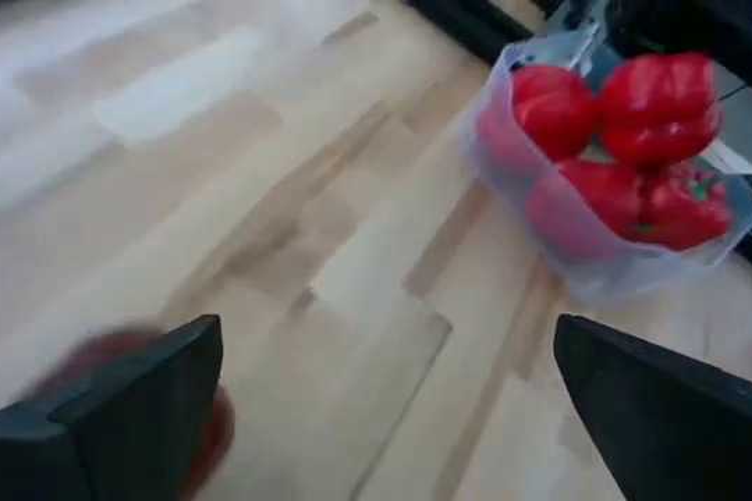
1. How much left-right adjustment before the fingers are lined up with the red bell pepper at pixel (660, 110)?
Something like 19.7 centimetres right.
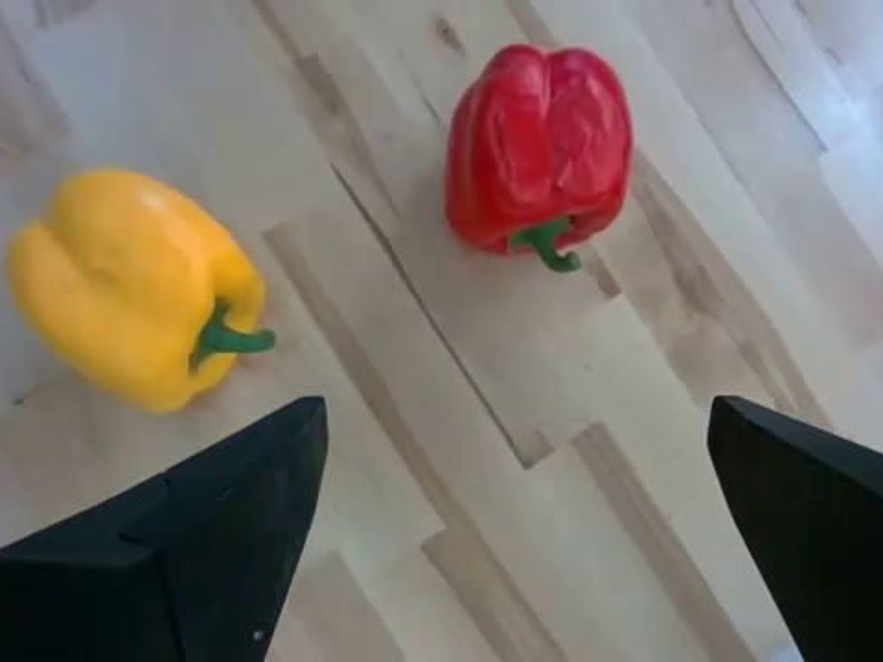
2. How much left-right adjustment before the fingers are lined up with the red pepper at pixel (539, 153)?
Something like 1.3 centimetres right.
